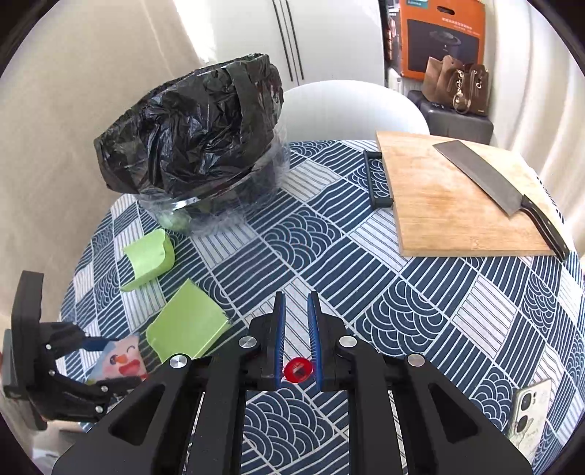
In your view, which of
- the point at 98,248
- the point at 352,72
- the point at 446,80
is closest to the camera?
the point at 98,248

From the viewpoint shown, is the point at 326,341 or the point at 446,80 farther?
the point at 446,80

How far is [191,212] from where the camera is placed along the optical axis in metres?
0.230

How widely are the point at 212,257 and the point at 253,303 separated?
0.087 m

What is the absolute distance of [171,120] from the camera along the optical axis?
13.6 cm

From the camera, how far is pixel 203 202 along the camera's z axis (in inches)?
8.83

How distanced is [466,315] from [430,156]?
0.798 ft

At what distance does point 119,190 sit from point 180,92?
0.142 m

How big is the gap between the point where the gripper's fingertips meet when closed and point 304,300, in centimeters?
9.2

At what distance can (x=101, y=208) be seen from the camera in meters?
0.534

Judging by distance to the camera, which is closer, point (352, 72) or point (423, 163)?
point (423, 163)

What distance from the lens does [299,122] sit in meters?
0.470

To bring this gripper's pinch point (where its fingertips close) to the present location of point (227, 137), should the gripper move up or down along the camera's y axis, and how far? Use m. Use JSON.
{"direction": "up", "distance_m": 0.120}

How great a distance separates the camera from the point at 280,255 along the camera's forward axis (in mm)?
254

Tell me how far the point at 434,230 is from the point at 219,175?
0.745 ft

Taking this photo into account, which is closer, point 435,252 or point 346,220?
point 435,252

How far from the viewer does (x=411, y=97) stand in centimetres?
76.4

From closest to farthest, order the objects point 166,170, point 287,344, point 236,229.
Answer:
point 166,170 → point 287,344 → point 236,229

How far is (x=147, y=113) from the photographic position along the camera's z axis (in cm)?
12.8

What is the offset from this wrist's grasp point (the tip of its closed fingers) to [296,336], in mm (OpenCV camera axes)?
(3, 51, 70)

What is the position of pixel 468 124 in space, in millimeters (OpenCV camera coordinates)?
(717, -478, 601)

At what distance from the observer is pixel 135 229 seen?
344 millimetres

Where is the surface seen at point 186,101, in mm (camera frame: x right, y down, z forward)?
(-79, -106, 131)

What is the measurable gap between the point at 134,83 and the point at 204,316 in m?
0.928

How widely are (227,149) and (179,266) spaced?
0.180 m

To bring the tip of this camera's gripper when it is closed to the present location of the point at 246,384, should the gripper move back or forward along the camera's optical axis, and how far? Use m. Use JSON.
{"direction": "back", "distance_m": 0.064}

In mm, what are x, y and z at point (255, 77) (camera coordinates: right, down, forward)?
(-33, -151, 162)
